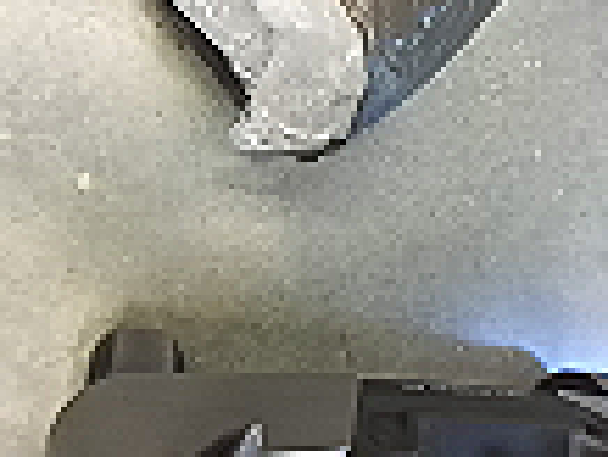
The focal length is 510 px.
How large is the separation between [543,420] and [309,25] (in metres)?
0.358

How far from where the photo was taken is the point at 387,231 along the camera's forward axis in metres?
0.641

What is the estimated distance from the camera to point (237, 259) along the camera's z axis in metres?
0.575

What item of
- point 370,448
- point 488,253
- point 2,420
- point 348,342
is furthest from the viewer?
point 488,253

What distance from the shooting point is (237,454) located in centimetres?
10.0

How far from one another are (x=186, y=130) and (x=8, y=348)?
28.1 centimetres

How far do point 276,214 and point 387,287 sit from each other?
0.174 meters

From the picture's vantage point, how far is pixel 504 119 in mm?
710

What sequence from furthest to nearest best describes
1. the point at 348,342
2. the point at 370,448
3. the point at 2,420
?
the point at 348,342, the point at 2,420, the point at 370,448

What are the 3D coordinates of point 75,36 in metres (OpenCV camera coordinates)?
(-0.231, -0.196, 0.524)

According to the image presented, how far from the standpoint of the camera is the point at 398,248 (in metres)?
0.647

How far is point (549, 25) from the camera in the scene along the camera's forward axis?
742 mm

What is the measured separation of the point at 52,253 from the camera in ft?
1.707

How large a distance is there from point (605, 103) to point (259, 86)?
2.006 feet

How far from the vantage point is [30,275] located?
515mm

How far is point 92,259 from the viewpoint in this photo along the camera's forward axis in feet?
1.740

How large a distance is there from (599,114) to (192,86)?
2.091 ft

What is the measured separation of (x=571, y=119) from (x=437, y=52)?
43.3 centimetres

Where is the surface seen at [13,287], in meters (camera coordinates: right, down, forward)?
(-0.284, 0.057, 0.511)

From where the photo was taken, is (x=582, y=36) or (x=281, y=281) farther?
(x=582, y=36)

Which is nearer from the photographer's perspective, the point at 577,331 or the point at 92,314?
the point at 92,314

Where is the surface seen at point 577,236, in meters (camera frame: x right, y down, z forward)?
(0.428, 0.013, 0.771)

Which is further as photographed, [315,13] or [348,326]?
[348,326]
